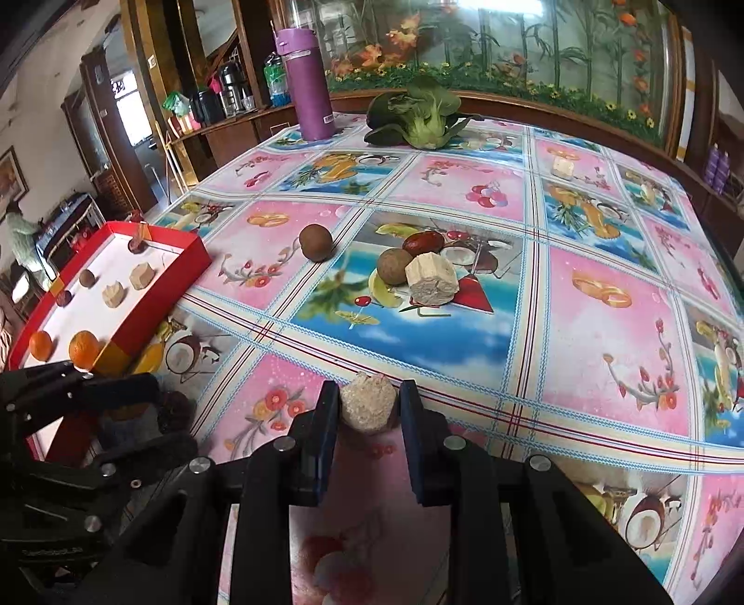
Query: Which one's further back, the purple bottle or the pale beige chunk @ <368, 408>? Tell me briefly.
Result: Probably the purple bottle.
Query: Which one's further back, the brown round fruit or the big pale chunk @ <432, 280>? Tell me briefly.
Result: Probably the brown round fruit.
Query: Which one's further back, the leafy green vegetable or the red date? Tell me briefly.
Result: Probably the leafy green vegetable.
